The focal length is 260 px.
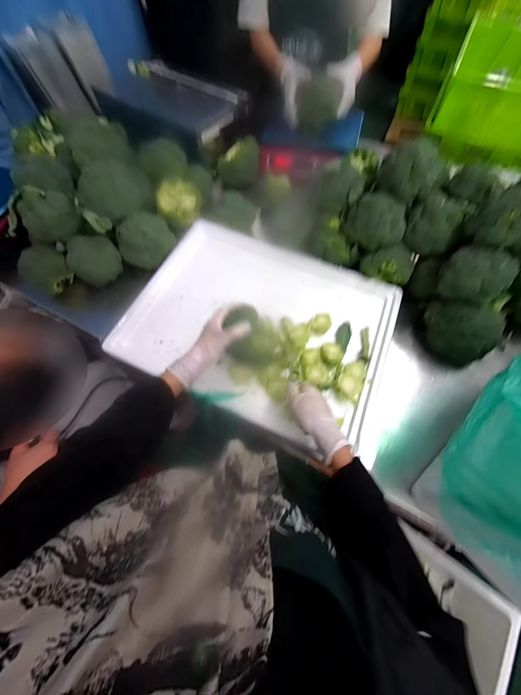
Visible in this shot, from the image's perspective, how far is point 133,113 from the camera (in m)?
0.92

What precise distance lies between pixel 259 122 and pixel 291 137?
193mm

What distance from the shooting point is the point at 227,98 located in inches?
31.68

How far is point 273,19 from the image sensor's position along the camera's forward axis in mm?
810

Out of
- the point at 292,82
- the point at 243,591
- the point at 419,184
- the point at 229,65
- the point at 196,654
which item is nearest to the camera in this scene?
the point at 196,654

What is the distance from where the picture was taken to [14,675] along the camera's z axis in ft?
0.43

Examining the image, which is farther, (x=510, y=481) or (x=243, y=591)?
(x=510, y=481)

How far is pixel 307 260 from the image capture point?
0.69 meters

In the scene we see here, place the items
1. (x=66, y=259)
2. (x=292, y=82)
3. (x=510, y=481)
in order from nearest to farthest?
(x=510, y=481)
(x=66, y=259)
(x=292, y=82)

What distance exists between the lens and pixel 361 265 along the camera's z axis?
638mm

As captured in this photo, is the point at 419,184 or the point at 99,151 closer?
the point at 419,184

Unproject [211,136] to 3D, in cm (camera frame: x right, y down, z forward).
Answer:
(-15.0, -64.0, 77.4)

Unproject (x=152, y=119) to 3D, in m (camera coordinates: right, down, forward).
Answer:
(-0.390, -0.824, 0.922)

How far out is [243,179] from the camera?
81.5 cm

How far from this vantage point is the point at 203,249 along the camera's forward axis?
675 mm

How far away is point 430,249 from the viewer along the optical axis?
59.1 cm

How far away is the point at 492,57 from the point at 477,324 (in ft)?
4.54

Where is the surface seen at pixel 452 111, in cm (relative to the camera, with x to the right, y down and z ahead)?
(66.5, -82.5, 89.0)

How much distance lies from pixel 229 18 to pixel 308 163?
0.77 meters

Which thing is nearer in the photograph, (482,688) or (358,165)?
(358,165)

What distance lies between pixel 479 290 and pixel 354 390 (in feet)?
1.00

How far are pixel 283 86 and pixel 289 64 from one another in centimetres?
5.0

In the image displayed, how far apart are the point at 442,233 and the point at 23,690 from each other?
779mm
